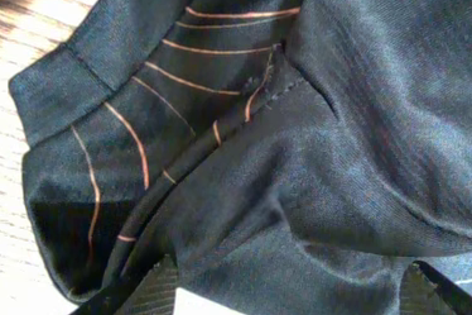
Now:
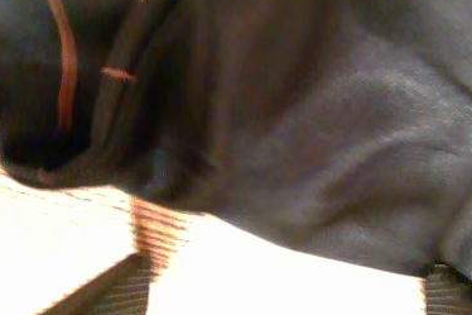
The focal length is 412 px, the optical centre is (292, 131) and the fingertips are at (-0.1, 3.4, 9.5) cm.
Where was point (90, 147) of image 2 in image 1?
[107, 268]
